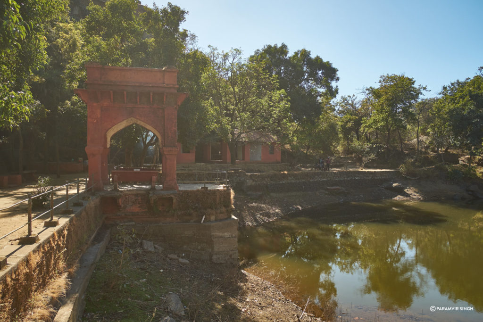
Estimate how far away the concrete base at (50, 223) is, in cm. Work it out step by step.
Opposite edges: (43, 224), (58, 222)
Physical span ≈ 29.7 cm
Apparent span = √((58 − 43)² + (224 − 222)²) = 15 px
Focal length ≈ 310 px
Depth = focal length × physical span / apparent span = 310 × 29.7 / 15 = 613.8 cm
